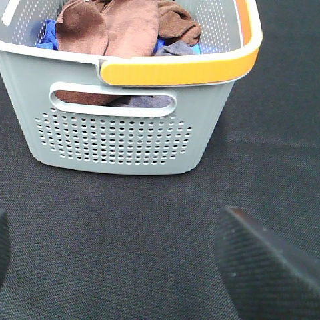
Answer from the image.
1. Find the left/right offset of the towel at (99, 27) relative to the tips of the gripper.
left 1.2 centimeters
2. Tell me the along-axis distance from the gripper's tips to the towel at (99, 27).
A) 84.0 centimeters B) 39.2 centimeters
B)
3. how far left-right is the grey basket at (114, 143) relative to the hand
right 0.6 centimeters
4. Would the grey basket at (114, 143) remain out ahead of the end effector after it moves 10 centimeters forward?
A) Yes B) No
A)
